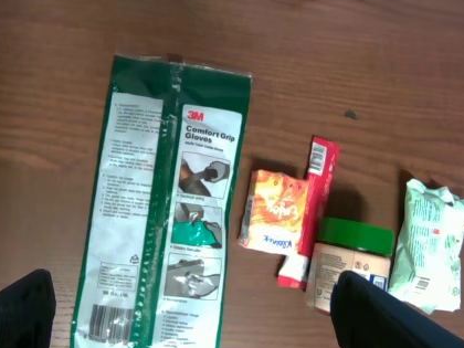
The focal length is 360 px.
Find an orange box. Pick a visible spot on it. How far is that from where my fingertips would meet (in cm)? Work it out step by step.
Where the fingertips would meet: at (186, 290), depth ~ 9.5 cm
Orange box: at (272, 223), depth ~ 33.4 cm
Forward = object depth - fingertip depth = 33.4 - 9.5 = 23.9 cm
Right of the fingertips ~ 7.7 cm
Down from the fingertips ~ 2.2 cm
Total distance = sqrt(forward**2 + right**2 + down**2) = sqrt(23.9**2 + 7.7**2 + 2.2**2) = 25.2 cm
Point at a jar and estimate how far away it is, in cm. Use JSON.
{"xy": [354, 246], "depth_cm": 31.0}
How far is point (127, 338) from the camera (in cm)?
31.6
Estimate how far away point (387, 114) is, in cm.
39.8
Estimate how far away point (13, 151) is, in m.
0.332
